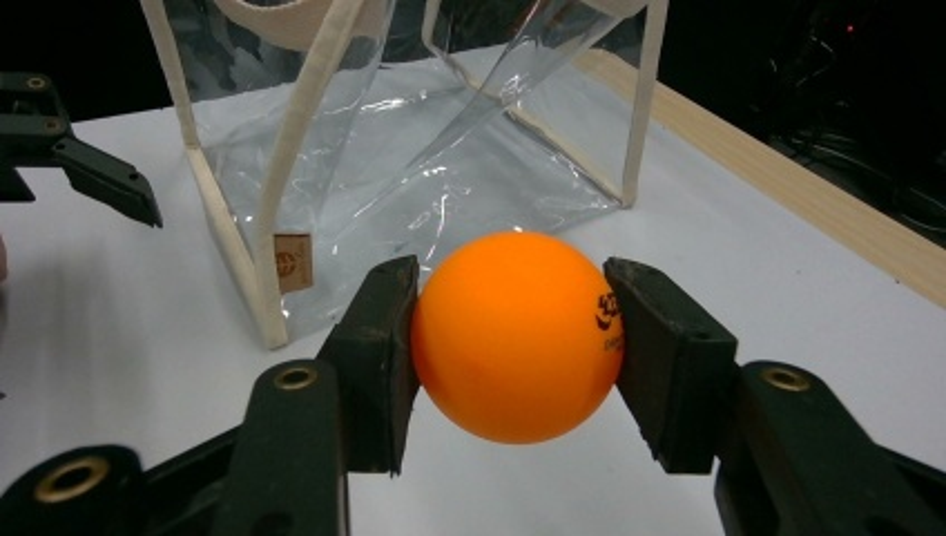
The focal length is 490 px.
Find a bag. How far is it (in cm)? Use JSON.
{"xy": [398, 130], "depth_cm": 39.3}
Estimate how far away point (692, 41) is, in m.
1.418
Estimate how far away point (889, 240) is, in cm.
36.0
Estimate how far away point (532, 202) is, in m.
0.339
